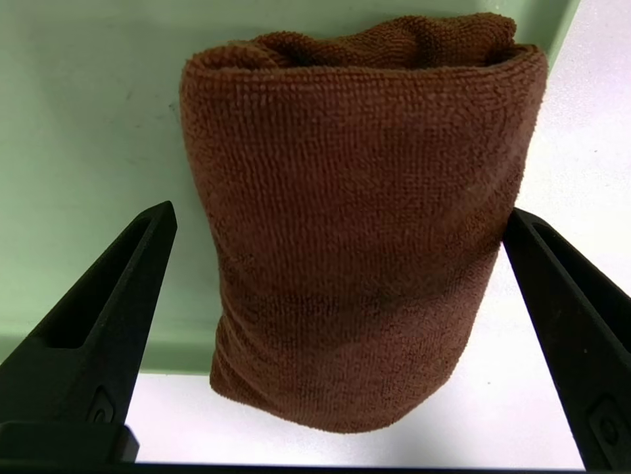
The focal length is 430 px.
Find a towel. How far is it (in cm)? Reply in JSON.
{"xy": [363, 216], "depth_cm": 9.1}
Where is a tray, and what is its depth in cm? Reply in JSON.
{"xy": [7, 131], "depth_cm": 13.8}
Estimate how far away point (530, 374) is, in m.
0.22
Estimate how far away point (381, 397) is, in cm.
13.2
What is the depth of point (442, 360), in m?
0.14
